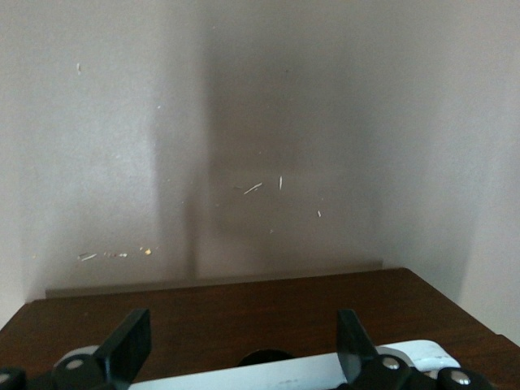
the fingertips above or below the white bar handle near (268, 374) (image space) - Above
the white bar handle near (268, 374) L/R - Right
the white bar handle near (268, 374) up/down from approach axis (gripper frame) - Down: 2.0 cm
